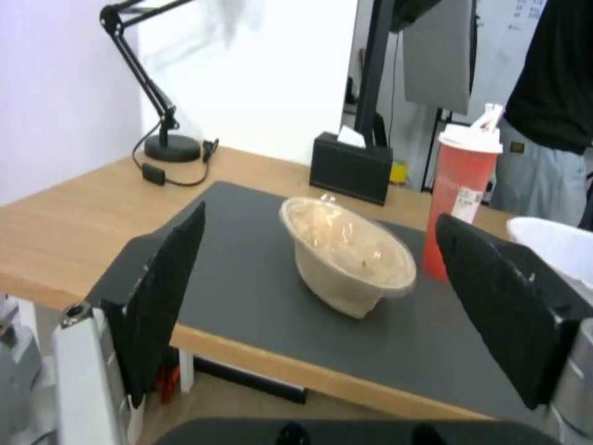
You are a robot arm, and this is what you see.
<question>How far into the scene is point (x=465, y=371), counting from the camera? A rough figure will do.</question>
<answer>35 centimeters or so.</answer>
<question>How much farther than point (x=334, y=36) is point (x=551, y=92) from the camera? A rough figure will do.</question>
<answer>By about 31 centimeters.</answer>
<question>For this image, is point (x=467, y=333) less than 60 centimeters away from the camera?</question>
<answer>Yes</answer>
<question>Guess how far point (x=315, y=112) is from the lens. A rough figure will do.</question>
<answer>92 centimeters or so.</answer>
